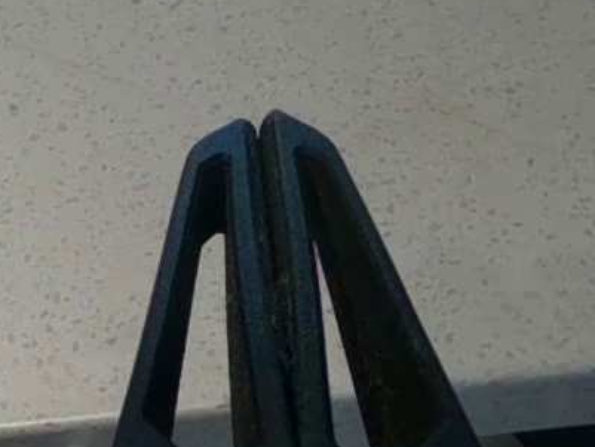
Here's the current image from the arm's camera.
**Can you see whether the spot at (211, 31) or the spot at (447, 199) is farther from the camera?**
spot at (211, 31)

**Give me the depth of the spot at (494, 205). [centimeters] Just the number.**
34.4

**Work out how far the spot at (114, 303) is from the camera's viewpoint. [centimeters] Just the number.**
32.3

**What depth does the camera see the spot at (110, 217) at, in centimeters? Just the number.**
34.6

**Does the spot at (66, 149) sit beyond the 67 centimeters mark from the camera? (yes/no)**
no

